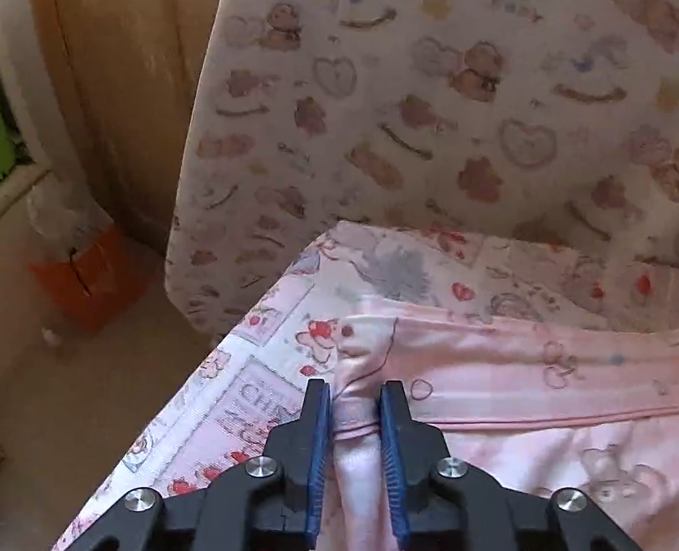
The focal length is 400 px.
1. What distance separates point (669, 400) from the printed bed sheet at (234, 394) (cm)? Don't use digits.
Nineteen centimetres.
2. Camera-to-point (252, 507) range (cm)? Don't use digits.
Seven centimetres.
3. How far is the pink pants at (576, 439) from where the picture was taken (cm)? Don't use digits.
Twelve centimetres.
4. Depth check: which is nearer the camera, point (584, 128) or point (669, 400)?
Point (669, 400).
